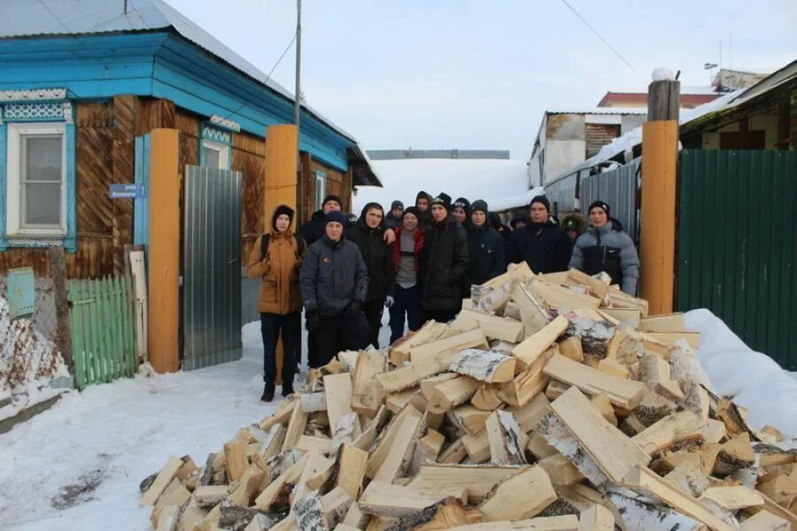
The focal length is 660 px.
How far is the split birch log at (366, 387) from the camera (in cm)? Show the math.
Endpoints: (371, 348), (366, 416)
Actual span ≈ 40.1 cm
Apparent span = sqrt((371 - 366)^2 + (416 - 348)^2) = 68 px
Depth = focal length * actual span / apparent span = 660 * 40.1 / 68 = 389.2 cm
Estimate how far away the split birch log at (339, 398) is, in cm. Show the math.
Endpoints: (326, 375), (333, 431)
Actual span ≈ 34.1 cm
Apparent span = sqrt((333 - 326)^2 + (431 - 375)^2) = 56 px
Depth = focal length * actual span / apparent span = 660 * 34.1 / 56 = 401.9 cm
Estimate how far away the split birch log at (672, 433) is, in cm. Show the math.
Endpoints: (637, 445), (701, 418)
Actual span ≈ 30.7 cm
Apparent span = sqrt((701 - 637)^2 + (445 - 418)^2) = 69 px
Depth = focal length * actual span / apparent span = 660 * 30.7 / 69 = 293.7 cm
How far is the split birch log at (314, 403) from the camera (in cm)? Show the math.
Endpoints: (299, 401), (326, 401)
Actual span ≈ 16.4 cm
Apparent span = 326 - 299 = 27 px
Depth = focal length * actual span / apparent span = 660 * 16.4 / 27 = 400.9 cm
